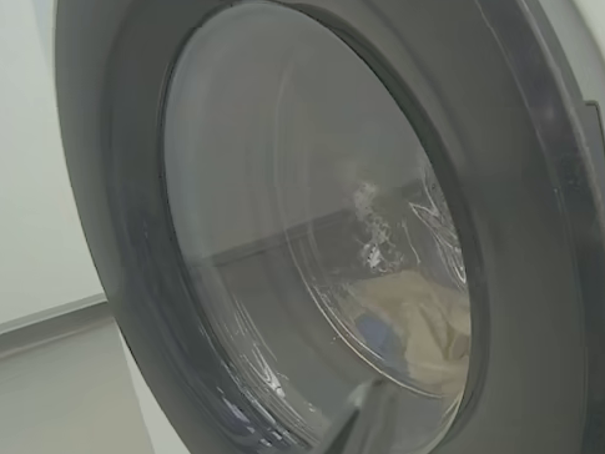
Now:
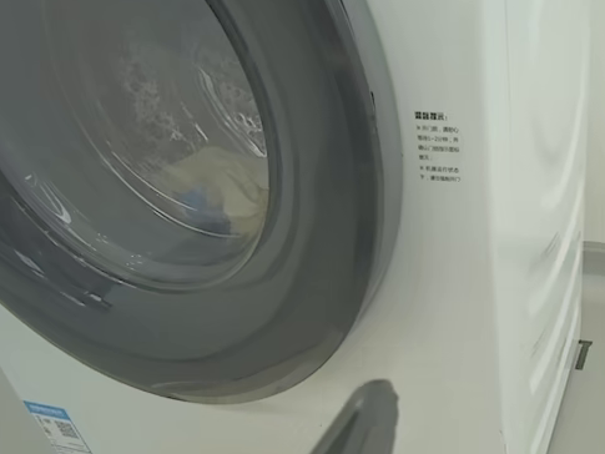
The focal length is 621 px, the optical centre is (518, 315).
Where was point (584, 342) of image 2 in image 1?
out of view
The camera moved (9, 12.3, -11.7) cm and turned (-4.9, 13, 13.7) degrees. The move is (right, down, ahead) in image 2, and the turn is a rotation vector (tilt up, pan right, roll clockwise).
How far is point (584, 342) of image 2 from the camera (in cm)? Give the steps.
Match in image 1: out of view, so can't triangulate
Depth: about 99.3 cm
